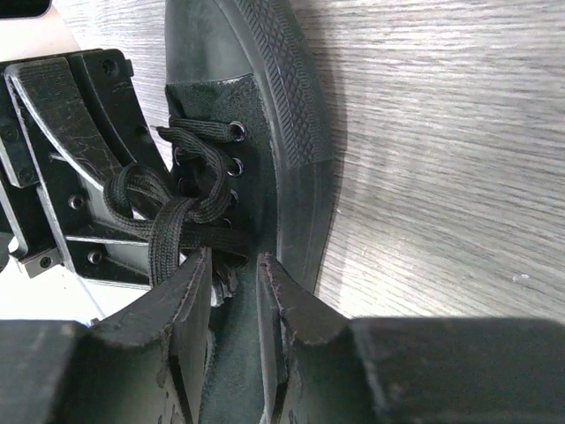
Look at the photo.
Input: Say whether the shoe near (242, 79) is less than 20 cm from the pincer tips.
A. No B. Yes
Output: B
